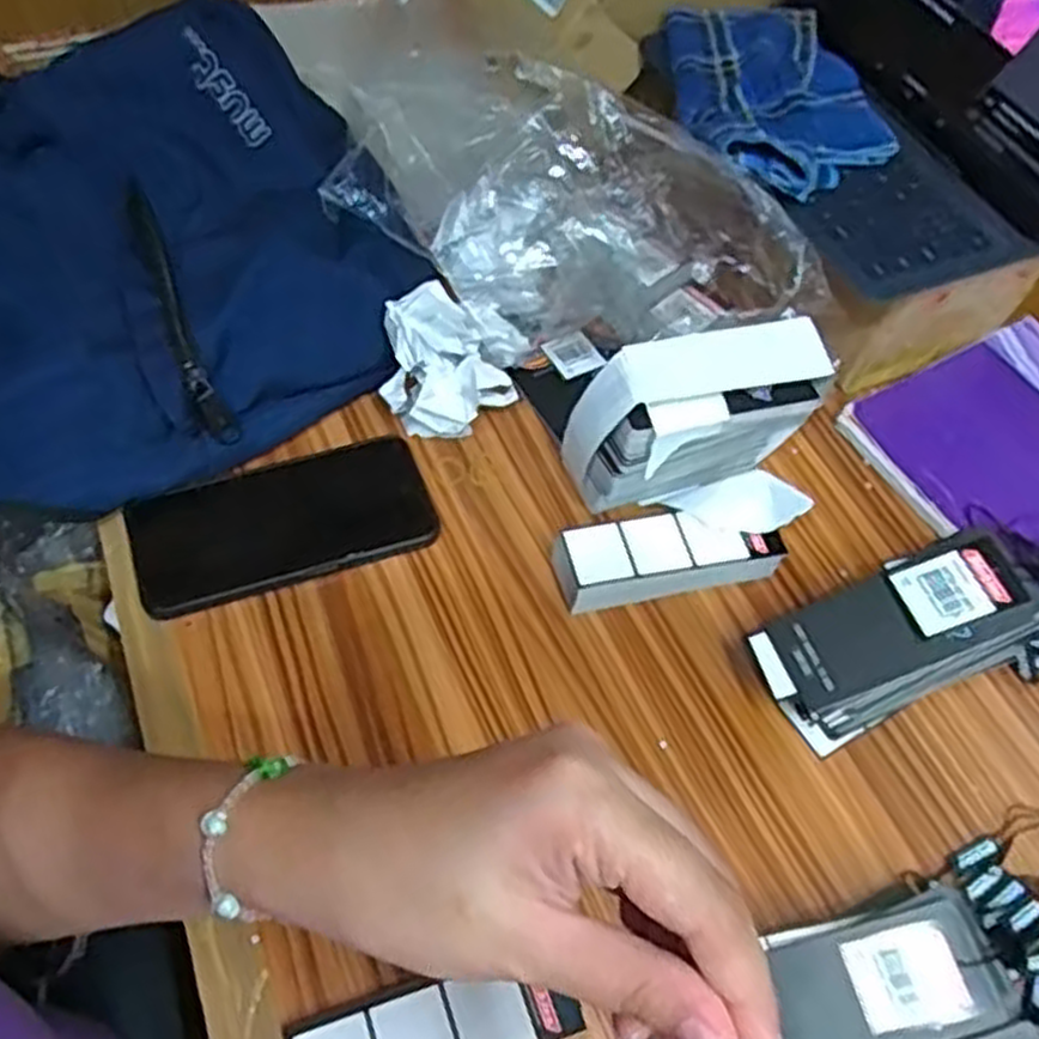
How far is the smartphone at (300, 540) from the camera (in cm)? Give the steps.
Opposite edges: (133, 568), (426, 486)
True size across the line of sight ~ 17.6 cm
Size in the image = sqrt((426 - 133)**2 + (568 - 486)**2) = 304 px
Focal length ~ 910 px
Distance = focal length * true size / size in the image = 910 * 17.6 / 304 = 52.7 cm
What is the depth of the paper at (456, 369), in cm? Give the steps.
Opposite edges: (387, 302), (471, 430)
True size across the line of sight ~ 9.4 cm
Size in the image = sqrt((471 - 387)**2 + (430 - 302)**2) = 153 px
Distance = focal length * true size / size in the image = 910 * 9.4 / 153 = 55.9 cm
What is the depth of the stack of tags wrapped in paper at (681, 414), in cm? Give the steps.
Opposite edges: (561, 452), (834, 362)
True size across the line of sight ~ 16.6 cm
Size in the image = sqrt((834 - 561)**2 + (452 - 362)**2) = 287 px
Distance = focal length * true size / size in the image = 910 * 16.6 / 287 = 52.6 cm
